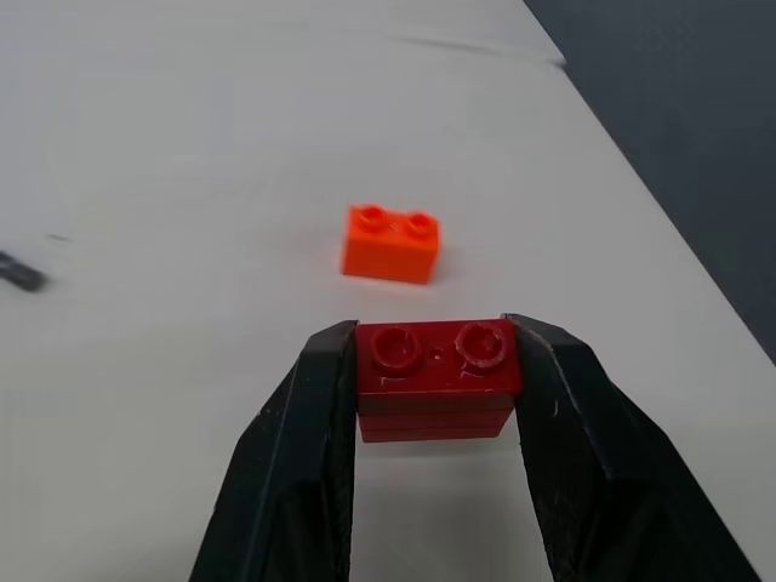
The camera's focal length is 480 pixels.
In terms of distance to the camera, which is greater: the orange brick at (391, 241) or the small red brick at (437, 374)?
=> the orange brick
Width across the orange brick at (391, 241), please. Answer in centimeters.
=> 3.2 cm
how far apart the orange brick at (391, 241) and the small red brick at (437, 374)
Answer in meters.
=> 0.079 m
